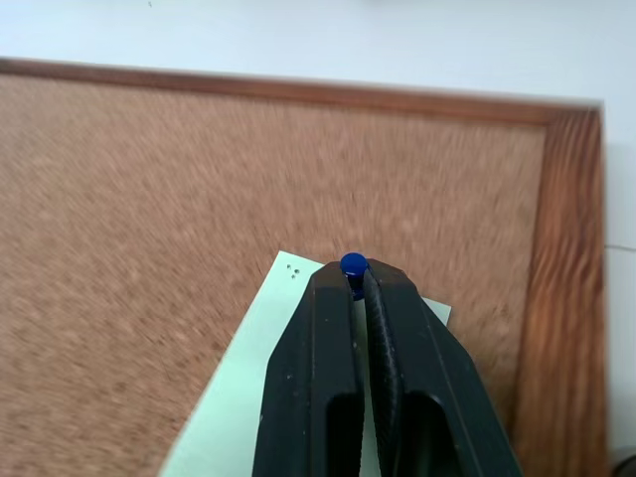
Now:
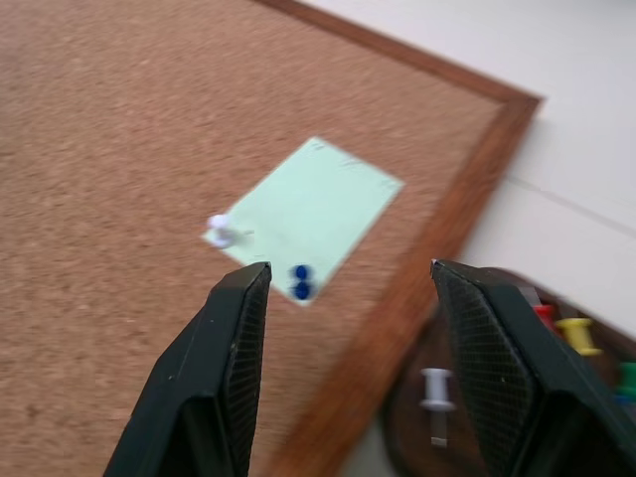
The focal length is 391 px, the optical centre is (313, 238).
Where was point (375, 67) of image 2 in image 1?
[350, 129]
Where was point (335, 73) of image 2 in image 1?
[298, 153]
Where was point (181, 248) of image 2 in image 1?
out of view
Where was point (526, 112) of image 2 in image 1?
[582, 134]
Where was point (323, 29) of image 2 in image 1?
[270, 98]
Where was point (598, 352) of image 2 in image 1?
out of view
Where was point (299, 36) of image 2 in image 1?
[241, 116]
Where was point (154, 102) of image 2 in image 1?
[51, 273]
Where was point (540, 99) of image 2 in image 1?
[594, 110]
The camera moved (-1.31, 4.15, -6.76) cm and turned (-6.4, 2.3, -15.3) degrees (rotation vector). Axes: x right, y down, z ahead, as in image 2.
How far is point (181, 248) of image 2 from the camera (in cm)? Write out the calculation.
Same point in image 1: out of view, so can't triangulate
Estimated depth ≈ 14.9 cm
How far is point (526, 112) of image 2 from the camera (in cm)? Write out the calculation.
Same point in image 1: (582, 134)
Lens distortion: small
Corrected for the turn = (582, 134) rotated by (6.4, -2.3, 15.3) degrees = (589, 164)
Disparity in x = 589 − 526 = 63 px
Pixels from centre = 589 − 313 = 276 px
Depth = (focal length × move right − pixels from centre × move ahead) / disparity = (391 × (-1.31) − 276 × (-6.76)) / 63 = (-512.21 − (-1865.76)) / 63 = 1353.55 / 63 = 21.5 cm
